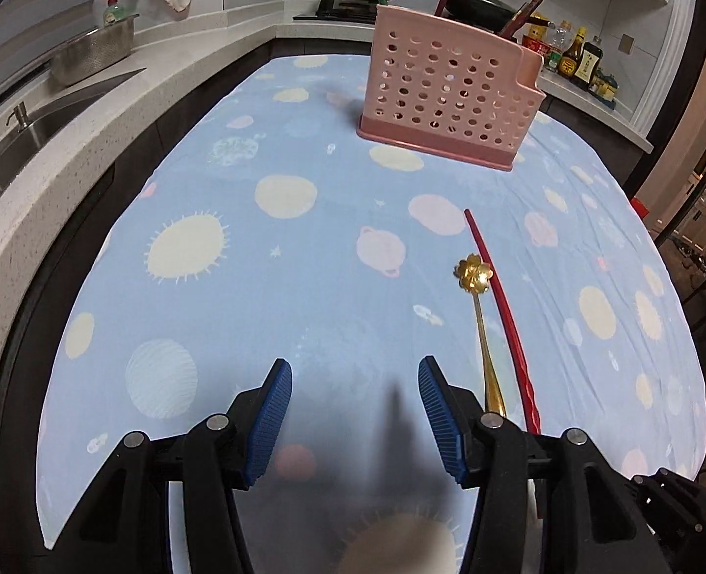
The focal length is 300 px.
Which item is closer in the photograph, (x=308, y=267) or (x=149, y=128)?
(x=308, y=267)

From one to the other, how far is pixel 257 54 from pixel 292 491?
2.428 feet

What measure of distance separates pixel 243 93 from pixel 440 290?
372 mm

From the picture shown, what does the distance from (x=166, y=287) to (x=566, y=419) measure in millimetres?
275

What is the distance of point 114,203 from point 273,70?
0.354m

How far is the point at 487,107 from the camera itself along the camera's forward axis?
0.237 metres

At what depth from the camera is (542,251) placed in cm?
22.7

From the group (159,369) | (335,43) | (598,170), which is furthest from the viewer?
(335,43)

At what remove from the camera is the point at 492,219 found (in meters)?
0.239

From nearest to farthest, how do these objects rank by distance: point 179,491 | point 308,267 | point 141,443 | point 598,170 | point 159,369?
point 141,443
point 179,491
point 159,369
point 308,267
point 598,170

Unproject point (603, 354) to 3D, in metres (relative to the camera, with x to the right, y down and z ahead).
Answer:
(0.201, 0.055, 0.176)

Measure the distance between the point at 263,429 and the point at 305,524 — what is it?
7.2 centimetres

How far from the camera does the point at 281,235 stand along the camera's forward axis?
0.660 ft

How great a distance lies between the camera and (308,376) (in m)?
0.151

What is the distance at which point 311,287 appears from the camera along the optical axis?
18.1 cm

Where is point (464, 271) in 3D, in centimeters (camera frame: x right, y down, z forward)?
(7.5, -1.0, 19.3)

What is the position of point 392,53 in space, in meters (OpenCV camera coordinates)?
(0.036, -0.209, 0.210)

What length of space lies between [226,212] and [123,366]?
13.3 cm

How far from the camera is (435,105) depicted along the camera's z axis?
245 millimetres

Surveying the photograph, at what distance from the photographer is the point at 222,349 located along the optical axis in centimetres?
15.3

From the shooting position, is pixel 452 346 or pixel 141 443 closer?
pixel 141 443

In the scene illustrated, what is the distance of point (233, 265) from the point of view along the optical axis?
18.4 cm

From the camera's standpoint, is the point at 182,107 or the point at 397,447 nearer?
the point at 397,447
